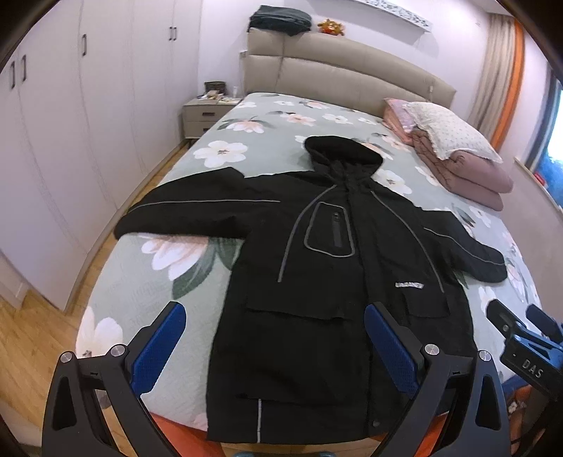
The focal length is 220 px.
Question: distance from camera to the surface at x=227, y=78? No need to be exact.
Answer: About 157 cm

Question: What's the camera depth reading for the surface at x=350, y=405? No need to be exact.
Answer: About 21 cm

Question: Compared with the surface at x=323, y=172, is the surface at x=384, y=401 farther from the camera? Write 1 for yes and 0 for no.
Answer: 0

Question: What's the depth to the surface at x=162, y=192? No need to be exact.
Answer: About 47 cm

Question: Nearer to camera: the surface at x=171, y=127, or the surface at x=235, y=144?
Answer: The surface at x=235, y=144

